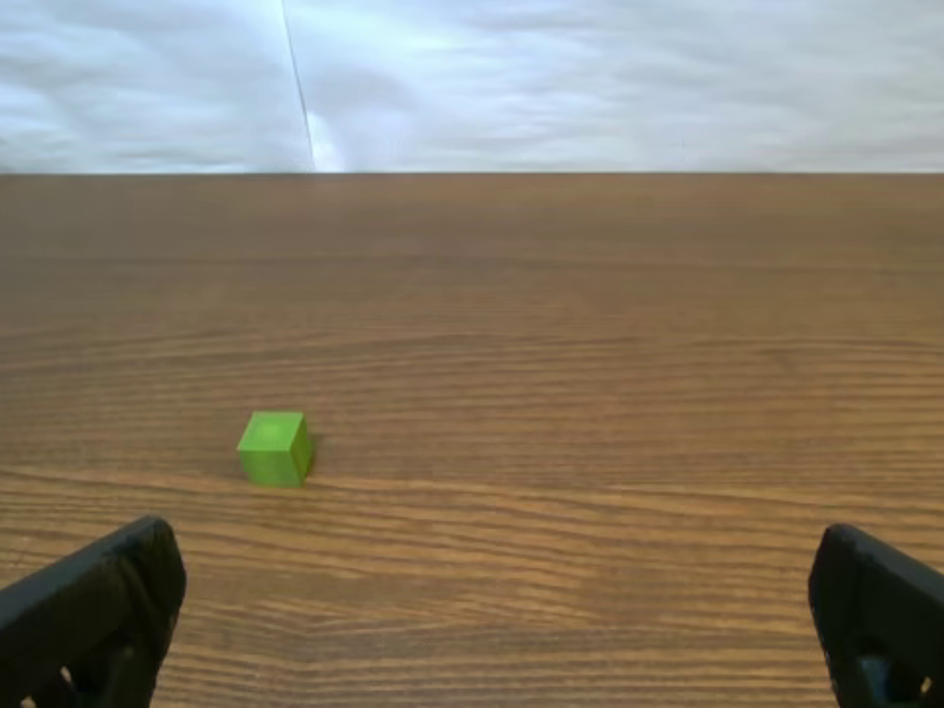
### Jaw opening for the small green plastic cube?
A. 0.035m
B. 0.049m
A

